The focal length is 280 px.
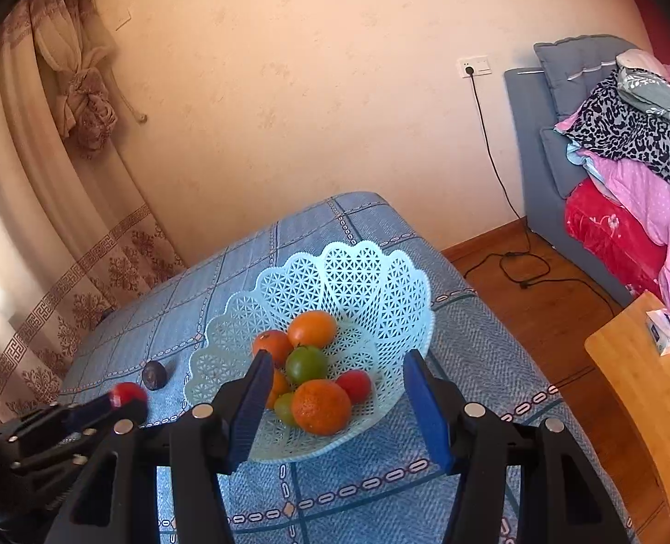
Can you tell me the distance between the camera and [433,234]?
1318 mm

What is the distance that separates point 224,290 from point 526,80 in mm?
1450

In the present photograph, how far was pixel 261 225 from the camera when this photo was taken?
1191mm

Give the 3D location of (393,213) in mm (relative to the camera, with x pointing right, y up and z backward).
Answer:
(88, 88, -418)

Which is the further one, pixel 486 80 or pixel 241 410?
pixel 486 80

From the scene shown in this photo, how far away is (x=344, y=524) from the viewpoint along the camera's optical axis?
123mm

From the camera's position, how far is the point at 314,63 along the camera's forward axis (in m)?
0.877

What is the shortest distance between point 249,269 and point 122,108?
1.093m

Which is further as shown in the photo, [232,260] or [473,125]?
[473,125]

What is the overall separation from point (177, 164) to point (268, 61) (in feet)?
1.821

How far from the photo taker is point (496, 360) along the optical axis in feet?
0.591

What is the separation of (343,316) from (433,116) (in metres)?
1.112

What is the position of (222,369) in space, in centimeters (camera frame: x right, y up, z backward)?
(-10.7, -9.1, -24.3)

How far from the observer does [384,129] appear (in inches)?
41.26

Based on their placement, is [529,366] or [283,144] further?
[283,144]

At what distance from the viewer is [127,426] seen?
0.200 ft

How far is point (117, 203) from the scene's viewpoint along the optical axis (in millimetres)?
923

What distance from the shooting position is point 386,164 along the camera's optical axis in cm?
112.4

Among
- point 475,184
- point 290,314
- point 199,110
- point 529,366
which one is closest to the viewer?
point 529,366

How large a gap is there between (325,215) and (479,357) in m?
0.376

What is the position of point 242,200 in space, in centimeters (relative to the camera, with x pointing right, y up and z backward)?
(-38.7, 30.5, -112.4)

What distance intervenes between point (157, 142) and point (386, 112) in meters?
0.955

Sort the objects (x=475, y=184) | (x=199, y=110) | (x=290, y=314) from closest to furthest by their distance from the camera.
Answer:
(x=290, y=314)
(x=199, y=110)
(x=475, y=184)
